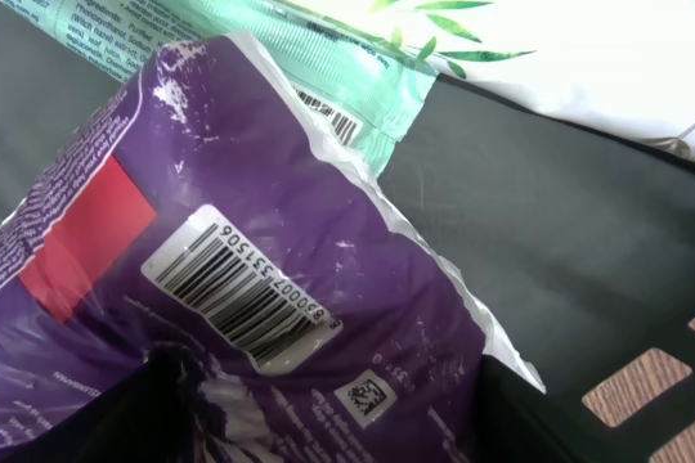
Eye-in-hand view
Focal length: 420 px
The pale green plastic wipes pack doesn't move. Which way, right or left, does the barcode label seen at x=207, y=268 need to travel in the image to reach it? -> right
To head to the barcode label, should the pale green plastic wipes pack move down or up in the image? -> down
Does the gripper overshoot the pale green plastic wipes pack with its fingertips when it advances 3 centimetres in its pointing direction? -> no
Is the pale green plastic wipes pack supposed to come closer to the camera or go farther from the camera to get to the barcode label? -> closer
